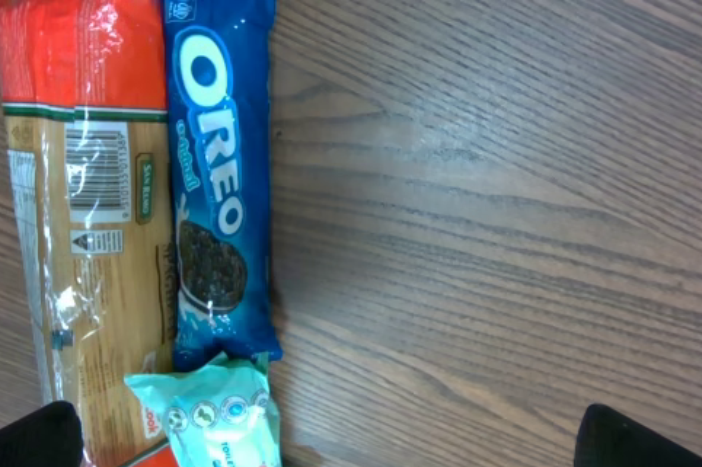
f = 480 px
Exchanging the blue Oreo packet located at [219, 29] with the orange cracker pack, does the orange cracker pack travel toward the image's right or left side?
right
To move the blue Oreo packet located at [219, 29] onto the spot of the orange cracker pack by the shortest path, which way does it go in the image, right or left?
left
